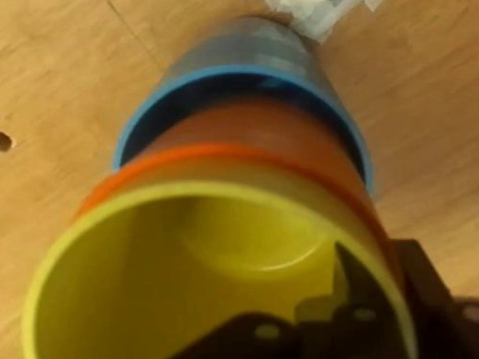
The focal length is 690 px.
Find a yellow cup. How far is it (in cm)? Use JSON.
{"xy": [203, 247], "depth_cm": 22.5}
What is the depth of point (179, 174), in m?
0.137
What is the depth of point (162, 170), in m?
0.141
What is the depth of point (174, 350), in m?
0.194
